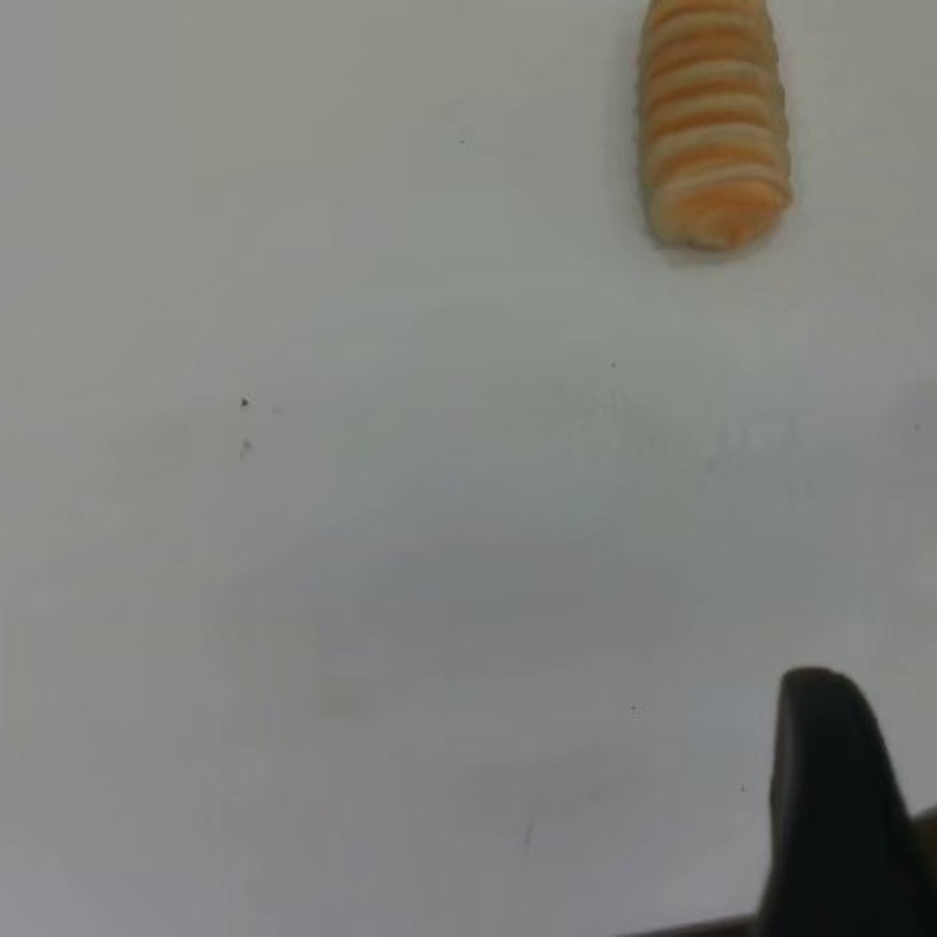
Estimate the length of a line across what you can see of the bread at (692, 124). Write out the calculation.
Real span ≈ 6.4 cm
Endpoints: (641, 124), (785, 124)
Span in the image = 785 − 641 = 144 px
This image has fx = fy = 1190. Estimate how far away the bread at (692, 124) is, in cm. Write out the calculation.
Distance from the camera = focal length × real span ÷ span in the image = 1190 × 6.4 ÷ 144 = 52.9 cm
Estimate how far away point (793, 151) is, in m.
0.560
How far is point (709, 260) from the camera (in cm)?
53.2
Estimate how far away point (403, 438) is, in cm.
49.3
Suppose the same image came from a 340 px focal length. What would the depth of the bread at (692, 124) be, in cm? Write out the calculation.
Distance from the camera = focal length × real span ÷ span in the image = 340 × 6.4 ÷ 144 = 15.1 cm
